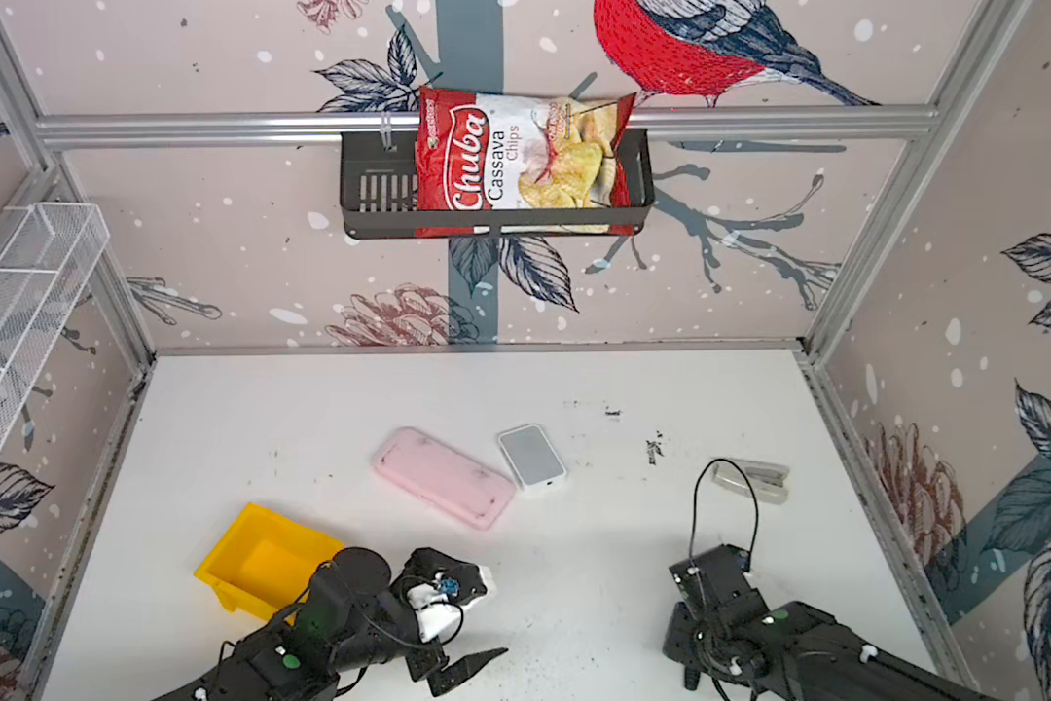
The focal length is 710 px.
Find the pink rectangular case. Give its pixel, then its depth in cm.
(468, 489), 102.8 cm
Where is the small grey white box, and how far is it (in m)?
(532, 460), 1.062 m
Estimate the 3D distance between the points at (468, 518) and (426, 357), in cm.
38.2
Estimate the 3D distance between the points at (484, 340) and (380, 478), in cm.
34.7
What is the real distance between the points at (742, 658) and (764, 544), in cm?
40.1
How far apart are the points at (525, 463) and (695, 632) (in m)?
0.36
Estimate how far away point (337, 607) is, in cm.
60.1
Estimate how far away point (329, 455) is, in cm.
108.5
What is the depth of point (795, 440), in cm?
111.4
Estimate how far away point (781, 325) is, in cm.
124.3
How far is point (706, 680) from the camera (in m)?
0.87
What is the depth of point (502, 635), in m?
0.91
